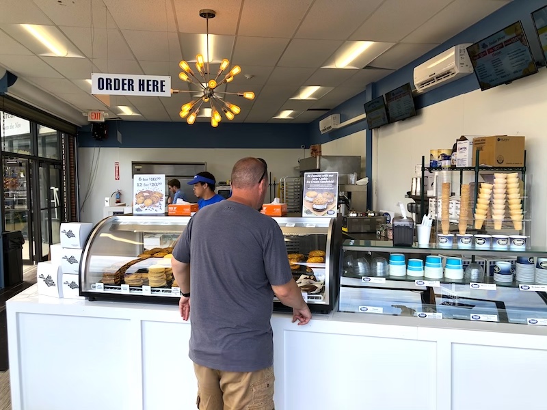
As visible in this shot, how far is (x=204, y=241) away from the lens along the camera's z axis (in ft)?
5.42

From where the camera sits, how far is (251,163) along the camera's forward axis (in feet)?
5.66

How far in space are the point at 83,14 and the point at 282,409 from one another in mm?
4030

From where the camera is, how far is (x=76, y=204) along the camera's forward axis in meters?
10.2

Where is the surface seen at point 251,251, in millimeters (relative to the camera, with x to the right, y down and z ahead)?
(-89, 194, 1604)

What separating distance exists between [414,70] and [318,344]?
4254 mm

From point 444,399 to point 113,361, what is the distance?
1873 millimetres

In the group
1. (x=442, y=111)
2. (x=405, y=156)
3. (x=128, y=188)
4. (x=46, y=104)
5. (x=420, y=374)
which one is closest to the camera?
(x=420, y=374)

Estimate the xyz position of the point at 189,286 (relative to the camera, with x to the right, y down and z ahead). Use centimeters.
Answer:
(-44, 43, 201)

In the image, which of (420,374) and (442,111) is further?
(442,111)

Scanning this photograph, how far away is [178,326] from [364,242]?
1.20m

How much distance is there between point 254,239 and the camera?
1603 millimetres

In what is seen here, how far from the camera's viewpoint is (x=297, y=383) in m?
2.12

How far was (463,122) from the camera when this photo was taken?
14.4 ft

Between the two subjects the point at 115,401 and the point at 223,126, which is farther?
the point at 223,126

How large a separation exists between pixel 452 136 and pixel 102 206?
8986 mm

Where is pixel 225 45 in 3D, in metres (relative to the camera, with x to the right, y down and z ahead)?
(-0.59, -2.00, 4.84)

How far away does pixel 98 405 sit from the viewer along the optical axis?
2355 mm

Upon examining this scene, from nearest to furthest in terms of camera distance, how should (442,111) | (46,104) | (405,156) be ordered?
1. (442,111)
2. (405,156)
3. (46,104)

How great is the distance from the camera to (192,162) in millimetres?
10492

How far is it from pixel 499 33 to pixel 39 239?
27.4 ft

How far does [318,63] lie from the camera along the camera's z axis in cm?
551
